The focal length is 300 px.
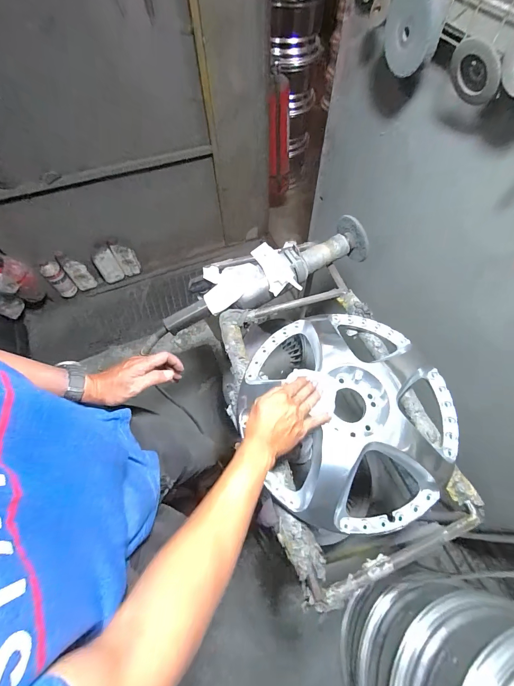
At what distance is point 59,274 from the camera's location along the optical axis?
141.4cm

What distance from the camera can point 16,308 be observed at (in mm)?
1308

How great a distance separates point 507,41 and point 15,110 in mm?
1265

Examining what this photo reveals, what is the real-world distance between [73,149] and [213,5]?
2.148ft

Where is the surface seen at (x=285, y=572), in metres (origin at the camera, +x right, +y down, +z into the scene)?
(0.103, 0.773, 1.017)

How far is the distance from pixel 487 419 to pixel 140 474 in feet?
2.606

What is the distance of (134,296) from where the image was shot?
1.587 metres

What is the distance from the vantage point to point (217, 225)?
1.674 m

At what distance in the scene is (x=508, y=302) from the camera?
60.9 cm

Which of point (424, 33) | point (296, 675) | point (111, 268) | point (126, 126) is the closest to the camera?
point (424, 33)

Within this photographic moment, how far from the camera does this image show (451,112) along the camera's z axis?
1.868 ft

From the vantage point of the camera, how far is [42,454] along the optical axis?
28.8cm

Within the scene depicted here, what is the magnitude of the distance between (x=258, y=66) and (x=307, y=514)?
149.5 cm

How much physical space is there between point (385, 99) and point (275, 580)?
4.737ft

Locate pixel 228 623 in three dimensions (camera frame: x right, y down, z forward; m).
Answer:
(-0.082, 0.904, 0.993)

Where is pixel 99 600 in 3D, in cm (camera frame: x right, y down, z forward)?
(-14.4, 24.0, 29.8)

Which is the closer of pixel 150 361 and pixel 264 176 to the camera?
pixel 150 361

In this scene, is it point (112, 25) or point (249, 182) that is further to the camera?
point (249, 182)

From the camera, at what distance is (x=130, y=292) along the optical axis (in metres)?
1.571

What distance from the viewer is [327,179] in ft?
3.125

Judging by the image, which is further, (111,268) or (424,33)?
(111,268)

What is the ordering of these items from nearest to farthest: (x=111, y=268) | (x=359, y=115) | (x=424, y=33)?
(x=424, y=33) < (x=359, y=115) < (x=111, y=268)

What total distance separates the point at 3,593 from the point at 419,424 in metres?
0.625
